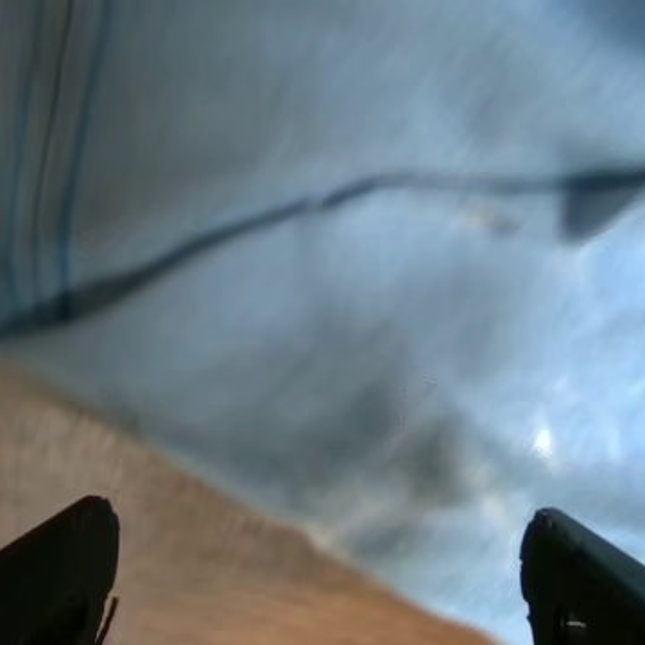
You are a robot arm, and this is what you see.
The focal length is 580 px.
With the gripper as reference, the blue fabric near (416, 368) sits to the right.
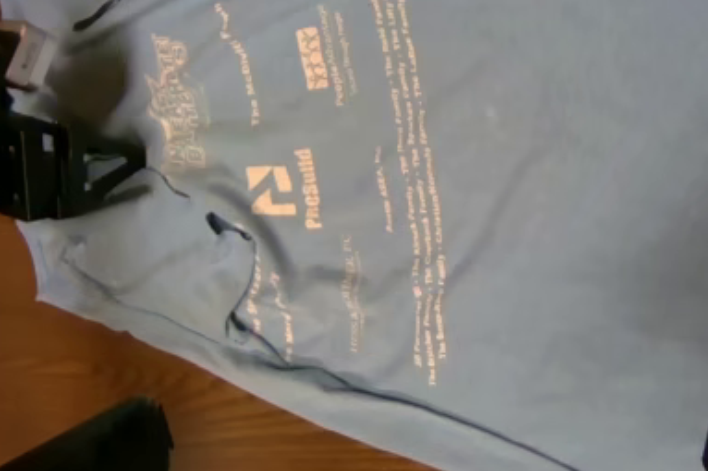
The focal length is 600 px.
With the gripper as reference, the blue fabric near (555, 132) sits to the right.
